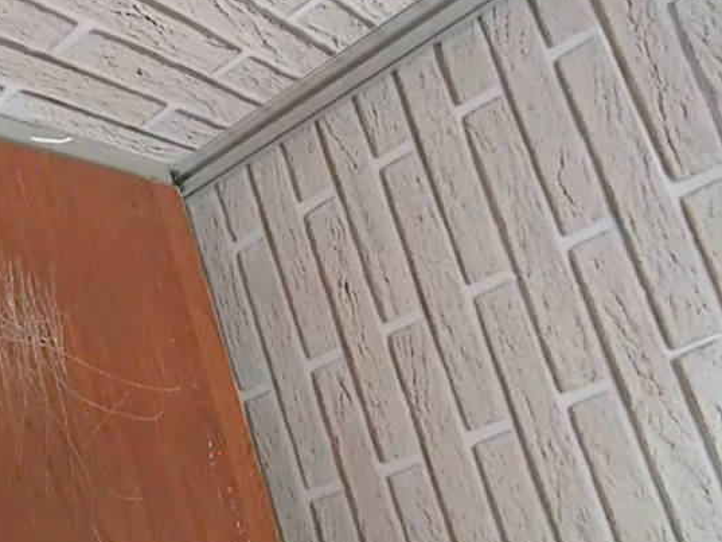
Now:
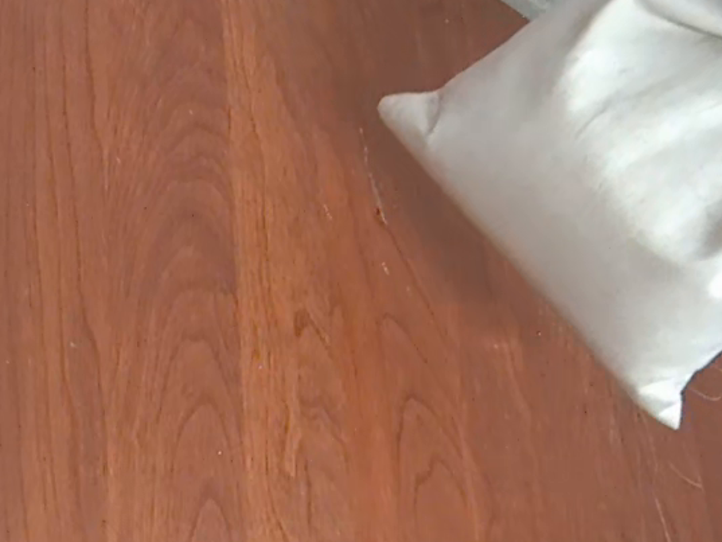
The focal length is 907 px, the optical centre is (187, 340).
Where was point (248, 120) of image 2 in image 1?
out of view
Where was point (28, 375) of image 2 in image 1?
out of view
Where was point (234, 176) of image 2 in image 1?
out of view
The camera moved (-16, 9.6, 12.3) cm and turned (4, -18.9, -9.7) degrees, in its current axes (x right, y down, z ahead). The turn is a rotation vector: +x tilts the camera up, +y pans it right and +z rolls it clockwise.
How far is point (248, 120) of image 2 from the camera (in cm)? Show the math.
Match in image 1: out of view, so can't triangulate
Estimated depth ≈ 43.7 cm
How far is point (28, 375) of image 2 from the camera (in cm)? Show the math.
Match in image 1: out of view, so can't triangulate
Estimated depth ≈ 32.5 cm
